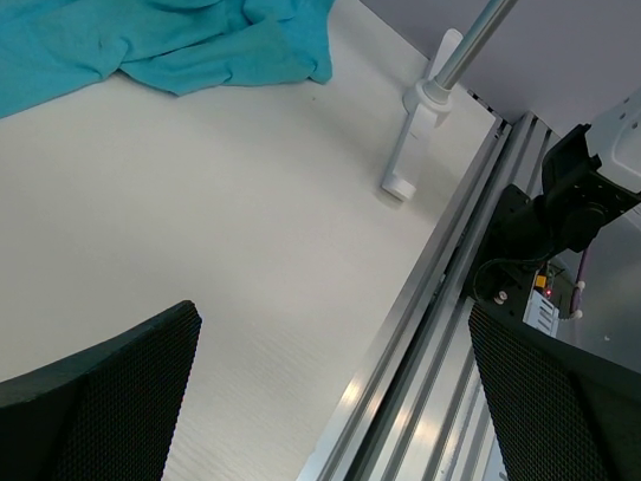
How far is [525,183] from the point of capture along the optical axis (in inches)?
23.64

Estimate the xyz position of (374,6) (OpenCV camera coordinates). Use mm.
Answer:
(83, -360, 713)

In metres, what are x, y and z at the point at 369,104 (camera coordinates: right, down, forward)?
(0.057, -0.158, 0.538)

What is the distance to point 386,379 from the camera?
1.203 feet

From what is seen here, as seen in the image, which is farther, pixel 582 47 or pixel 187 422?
pixel 582 47

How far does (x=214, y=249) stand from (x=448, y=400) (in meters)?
0.228

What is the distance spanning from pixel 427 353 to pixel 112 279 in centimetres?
25.3

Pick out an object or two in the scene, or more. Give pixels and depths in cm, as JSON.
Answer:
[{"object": "aluminium rail", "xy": [433, 323], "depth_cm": 41.5}]

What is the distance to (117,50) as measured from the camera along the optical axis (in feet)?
1.269

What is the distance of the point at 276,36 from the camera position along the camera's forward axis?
0.467 meters

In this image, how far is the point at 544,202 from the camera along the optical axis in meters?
0.443

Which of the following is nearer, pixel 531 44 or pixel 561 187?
pixel 561 187

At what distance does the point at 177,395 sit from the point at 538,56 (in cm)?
71.0

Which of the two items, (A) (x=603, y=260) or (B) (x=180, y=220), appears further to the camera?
(A) (x=603, y=260)

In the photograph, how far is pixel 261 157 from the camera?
0.425 m

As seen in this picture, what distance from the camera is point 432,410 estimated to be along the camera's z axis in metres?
0.365

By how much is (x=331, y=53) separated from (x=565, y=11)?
334 millimetres

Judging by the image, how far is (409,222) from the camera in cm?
46.7
